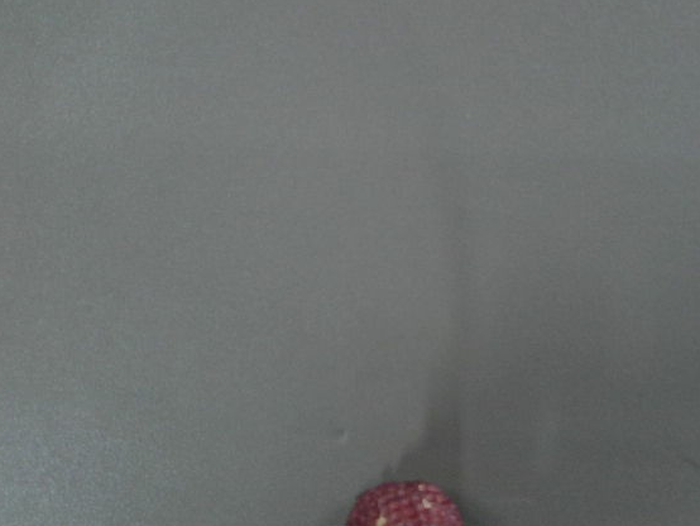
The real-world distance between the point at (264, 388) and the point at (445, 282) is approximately 0.058m.
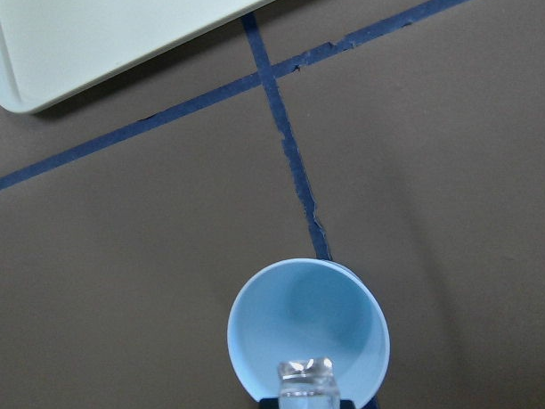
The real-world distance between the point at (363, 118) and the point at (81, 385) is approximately 0.287m.
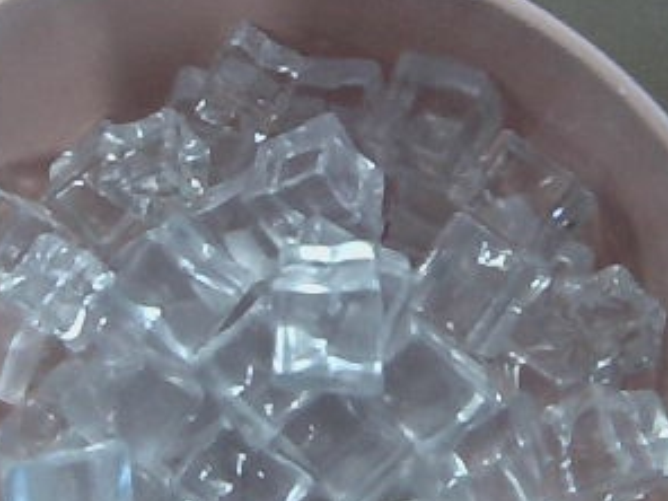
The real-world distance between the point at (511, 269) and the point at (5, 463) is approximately 0.125m.
